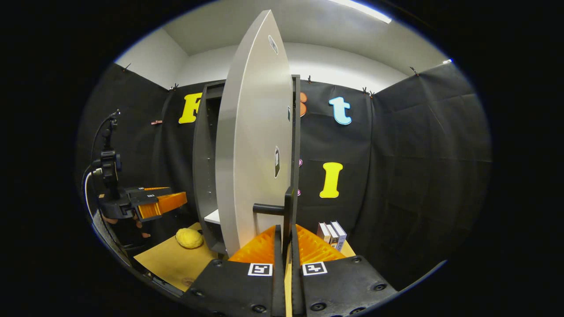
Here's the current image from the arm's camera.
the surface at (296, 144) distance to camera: 15.8 in
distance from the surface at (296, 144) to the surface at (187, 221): 43.6 in
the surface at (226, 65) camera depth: 36.5 in
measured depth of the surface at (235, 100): 3.6 in
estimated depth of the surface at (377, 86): 42.4 in
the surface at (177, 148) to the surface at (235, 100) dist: 42.8 in
